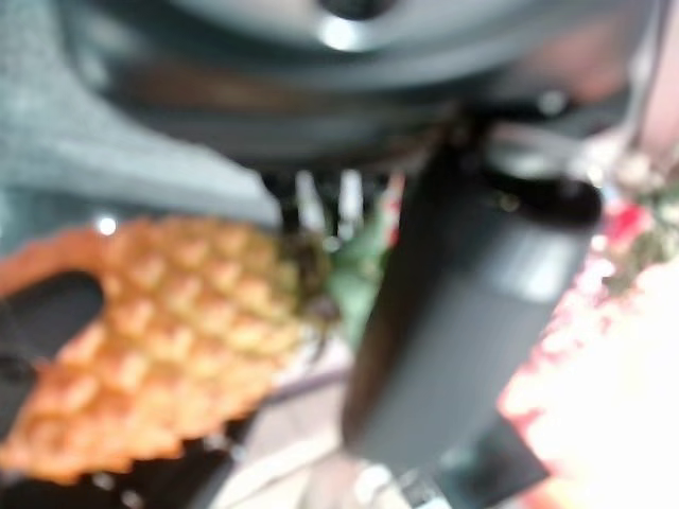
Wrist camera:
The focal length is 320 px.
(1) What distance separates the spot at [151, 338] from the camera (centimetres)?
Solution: approx. 11.6 centimetres
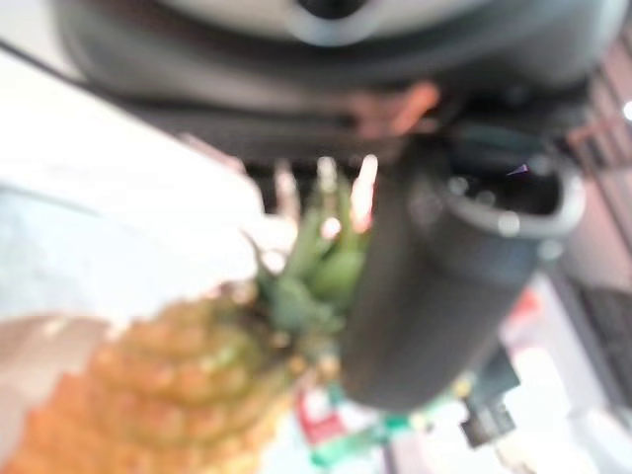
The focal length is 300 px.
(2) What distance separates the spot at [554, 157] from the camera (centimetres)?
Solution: approx. 6.0 centimetres
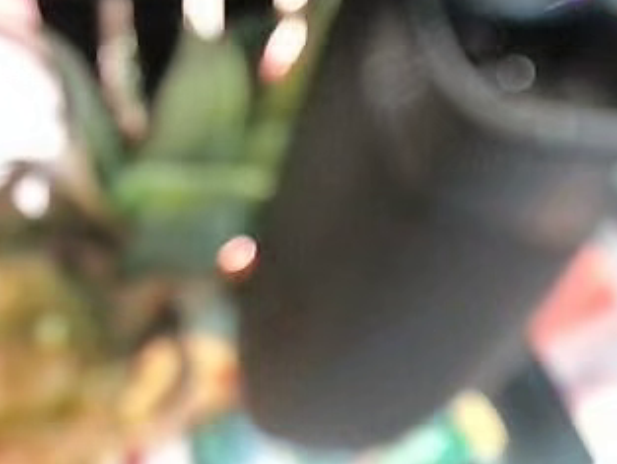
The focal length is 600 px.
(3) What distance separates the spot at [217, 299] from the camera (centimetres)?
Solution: approx. 13.7 centimetres
